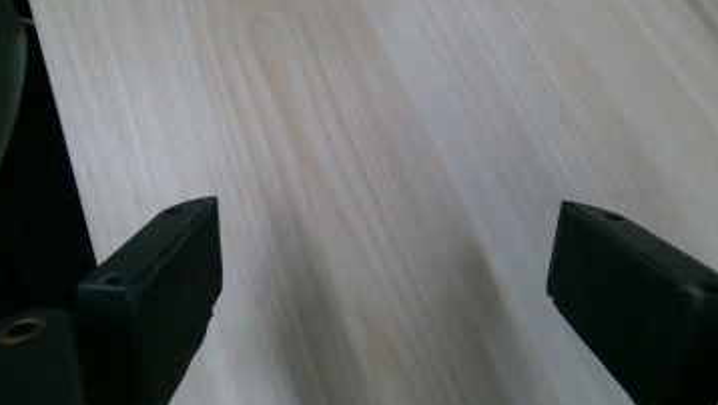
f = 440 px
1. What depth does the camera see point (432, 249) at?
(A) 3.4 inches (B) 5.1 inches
B
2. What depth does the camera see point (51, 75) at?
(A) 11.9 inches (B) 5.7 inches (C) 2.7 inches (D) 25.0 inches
B
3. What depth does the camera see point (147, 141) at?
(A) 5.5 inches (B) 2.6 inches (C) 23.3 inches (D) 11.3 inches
A
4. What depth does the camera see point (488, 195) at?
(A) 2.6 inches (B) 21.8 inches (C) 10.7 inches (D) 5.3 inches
D
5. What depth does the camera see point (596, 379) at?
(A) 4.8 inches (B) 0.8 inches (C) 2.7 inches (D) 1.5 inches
A
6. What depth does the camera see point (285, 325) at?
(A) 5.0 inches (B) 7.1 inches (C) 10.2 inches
A
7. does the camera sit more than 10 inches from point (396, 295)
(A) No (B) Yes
A
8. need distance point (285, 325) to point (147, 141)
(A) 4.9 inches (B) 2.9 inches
B
